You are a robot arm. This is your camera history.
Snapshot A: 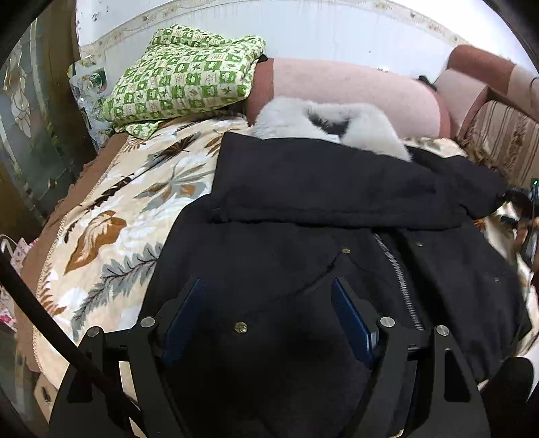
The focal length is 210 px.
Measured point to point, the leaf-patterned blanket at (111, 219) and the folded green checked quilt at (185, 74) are 0.42 m apart.
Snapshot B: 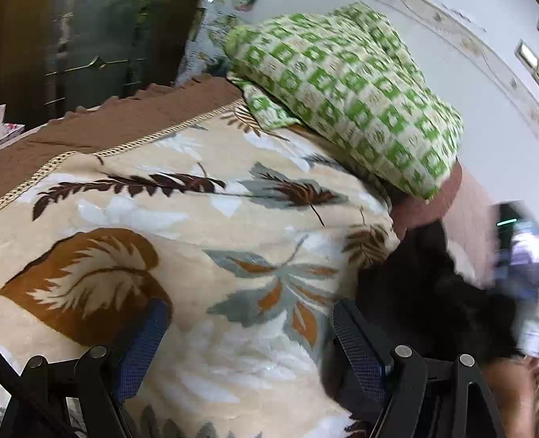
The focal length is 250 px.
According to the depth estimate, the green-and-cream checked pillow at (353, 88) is 0.36 m from the camera.
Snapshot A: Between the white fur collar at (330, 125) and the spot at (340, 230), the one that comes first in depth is the spot at (340, 230).
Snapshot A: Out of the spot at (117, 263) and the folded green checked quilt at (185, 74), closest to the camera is the spot at (117, 263).
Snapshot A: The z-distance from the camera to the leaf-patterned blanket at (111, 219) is 0.29 m.
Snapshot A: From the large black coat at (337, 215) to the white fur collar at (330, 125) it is 0.32 m.
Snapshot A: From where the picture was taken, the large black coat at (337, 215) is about 0.25 m away.
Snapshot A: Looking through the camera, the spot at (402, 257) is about 0.23 m away.
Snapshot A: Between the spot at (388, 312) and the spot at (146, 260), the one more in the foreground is the spot at (388, 312).
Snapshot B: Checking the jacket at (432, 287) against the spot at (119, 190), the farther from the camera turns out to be the spot at (119, 190).
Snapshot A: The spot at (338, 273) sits 0.20 m from the camera.
